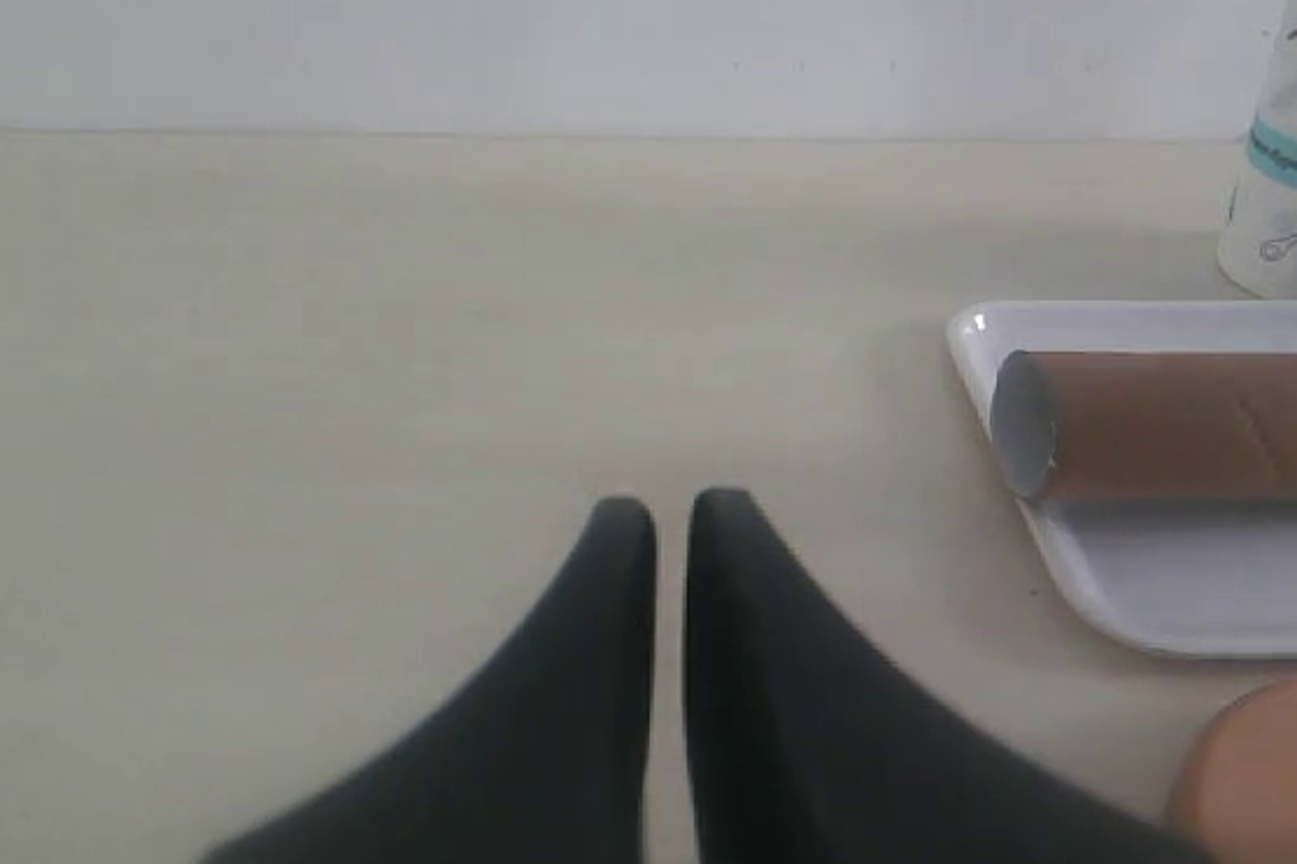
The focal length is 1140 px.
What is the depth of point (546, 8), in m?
0.639
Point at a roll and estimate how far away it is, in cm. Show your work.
Pixel: (1086, 422)
Edges: (1205, 355), (1205, 499)
Size in the image = 499 − 355 = 144 px
Physical size ≈ 5.0 cm
Distance = focal length × physical size ÷ size in the image = 1140 × 5.0 ÷ 144 = 39.6 cm
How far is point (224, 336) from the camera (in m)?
0.497
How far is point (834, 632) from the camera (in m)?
0.088
